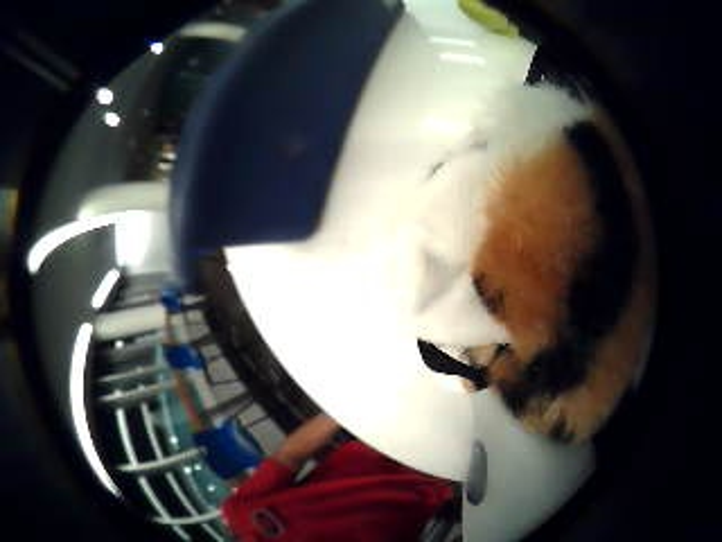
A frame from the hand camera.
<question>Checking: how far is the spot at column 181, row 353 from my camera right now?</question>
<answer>125.3cm</answer>
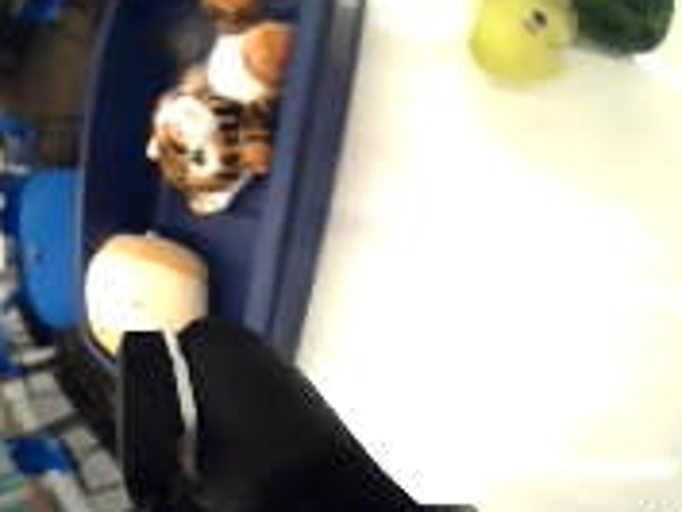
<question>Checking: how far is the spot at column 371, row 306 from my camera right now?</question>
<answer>24.1cm</answer>
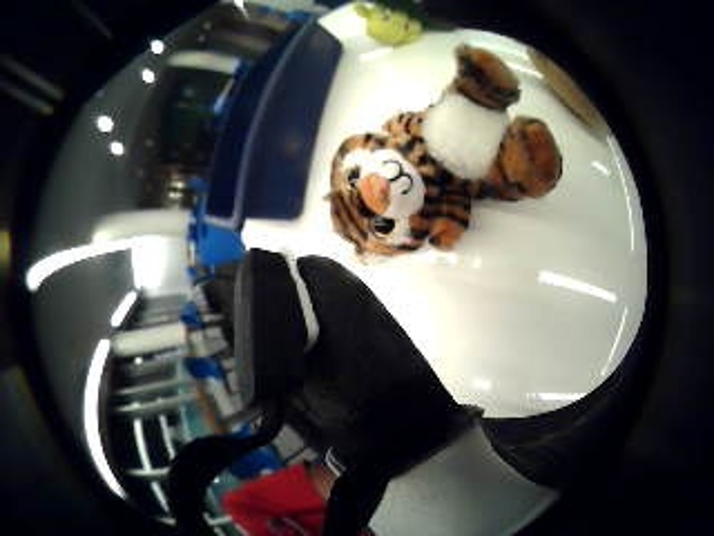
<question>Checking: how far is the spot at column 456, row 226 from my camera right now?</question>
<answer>8.1cm</answer>
